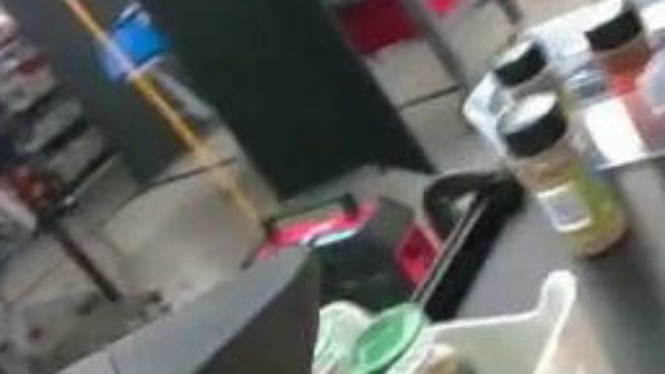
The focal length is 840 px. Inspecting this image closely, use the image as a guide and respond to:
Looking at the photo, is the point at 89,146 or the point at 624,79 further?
the point at 89,146

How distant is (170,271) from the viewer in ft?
12.747

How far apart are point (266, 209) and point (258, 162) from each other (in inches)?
11.62

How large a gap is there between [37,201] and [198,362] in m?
3.788

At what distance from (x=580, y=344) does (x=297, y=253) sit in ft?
0.997

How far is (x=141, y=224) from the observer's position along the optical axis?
480.8 centimetres

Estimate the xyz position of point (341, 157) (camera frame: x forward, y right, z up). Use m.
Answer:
(3.330, 0.046, 0.119)

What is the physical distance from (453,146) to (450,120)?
0.237 meters

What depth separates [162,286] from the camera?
12.370ft

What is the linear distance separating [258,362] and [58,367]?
3.624m

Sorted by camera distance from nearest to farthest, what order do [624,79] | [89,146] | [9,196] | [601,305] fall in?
[601,305] < [624,79] < [9,196] < [89,146]

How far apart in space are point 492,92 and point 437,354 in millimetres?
324

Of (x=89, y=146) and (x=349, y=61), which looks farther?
(x=89, y=146)

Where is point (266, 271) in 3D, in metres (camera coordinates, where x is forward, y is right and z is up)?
(0.099, -0.007, -0.009)

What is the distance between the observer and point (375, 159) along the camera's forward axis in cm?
321.8

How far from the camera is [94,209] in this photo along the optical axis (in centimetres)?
536.1

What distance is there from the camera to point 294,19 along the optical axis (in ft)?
9.690

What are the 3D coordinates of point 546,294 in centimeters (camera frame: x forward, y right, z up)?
(40.7, 10.6, -5.3)

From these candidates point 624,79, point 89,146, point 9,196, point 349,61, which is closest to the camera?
point 624,79

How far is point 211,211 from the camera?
13.998 feet

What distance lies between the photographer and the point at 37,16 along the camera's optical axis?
5.086 meters

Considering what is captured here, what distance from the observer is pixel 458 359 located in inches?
15.51

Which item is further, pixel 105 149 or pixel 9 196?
pixel 105 149
